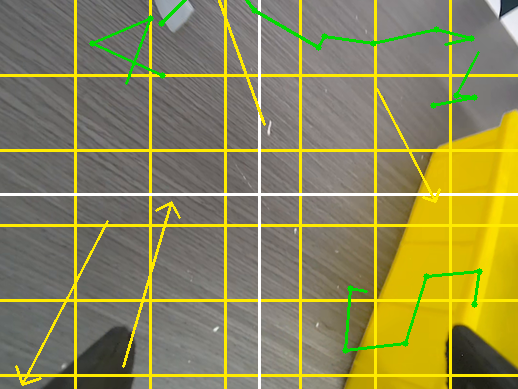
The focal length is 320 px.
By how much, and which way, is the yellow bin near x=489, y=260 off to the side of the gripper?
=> 12.5 centimeters right.
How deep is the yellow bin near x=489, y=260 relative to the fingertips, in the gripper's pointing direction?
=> Around 8.5 centimeters.
